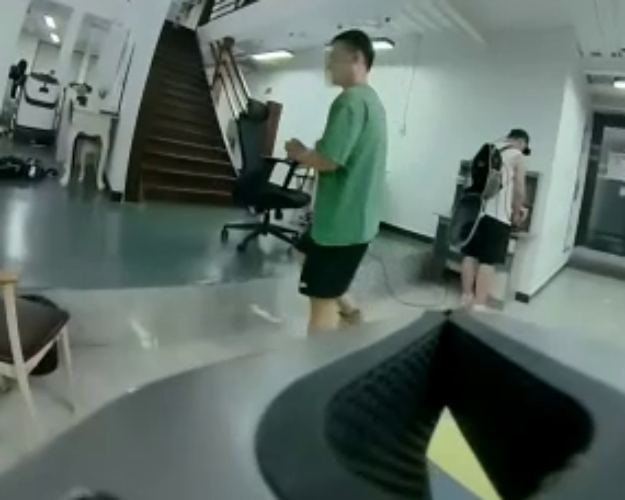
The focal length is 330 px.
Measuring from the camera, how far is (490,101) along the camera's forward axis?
2.629m

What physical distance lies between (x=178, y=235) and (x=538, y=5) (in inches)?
132.60

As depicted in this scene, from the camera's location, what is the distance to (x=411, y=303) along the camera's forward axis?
101.92 inches

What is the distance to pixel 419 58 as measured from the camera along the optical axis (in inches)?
124.89

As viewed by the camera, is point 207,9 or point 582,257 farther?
point 207,9

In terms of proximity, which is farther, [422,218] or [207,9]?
[207,9]

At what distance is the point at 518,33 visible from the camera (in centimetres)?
227.6

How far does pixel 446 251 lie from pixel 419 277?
35.8cm

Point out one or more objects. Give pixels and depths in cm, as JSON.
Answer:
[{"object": "green shirt", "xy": [347, 176], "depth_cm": 122.4}]

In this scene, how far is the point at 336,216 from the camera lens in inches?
50.22

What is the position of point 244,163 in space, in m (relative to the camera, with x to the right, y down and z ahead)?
(-0.491, -0.582, 2.360)

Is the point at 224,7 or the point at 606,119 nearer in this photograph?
the point at 606,119

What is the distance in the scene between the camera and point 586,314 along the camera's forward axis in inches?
95.46

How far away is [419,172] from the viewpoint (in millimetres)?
3338

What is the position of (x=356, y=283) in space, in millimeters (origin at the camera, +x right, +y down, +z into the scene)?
(311, 254, 2503)

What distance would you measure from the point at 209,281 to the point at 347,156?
3.510 feet

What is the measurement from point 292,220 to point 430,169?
151.7cm

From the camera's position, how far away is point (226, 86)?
161.55 inches
